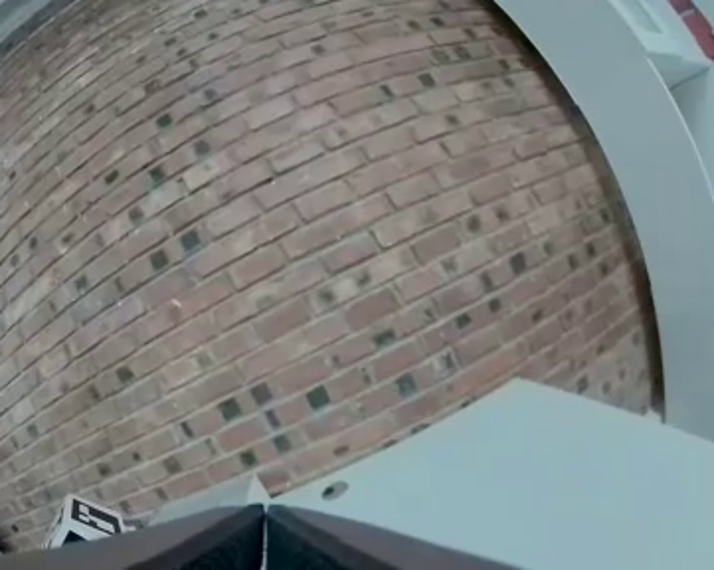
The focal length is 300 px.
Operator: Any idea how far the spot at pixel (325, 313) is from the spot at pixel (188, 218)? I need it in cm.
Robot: about 34.4 centimetres
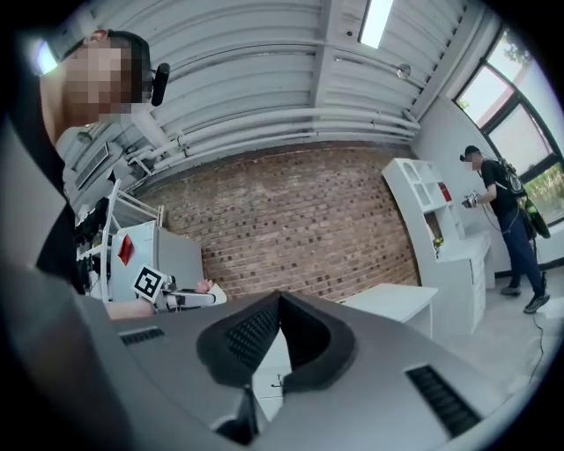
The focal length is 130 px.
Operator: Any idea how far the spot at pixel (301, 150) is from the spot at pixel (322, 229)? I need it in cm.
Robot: about 102.2 centimetres
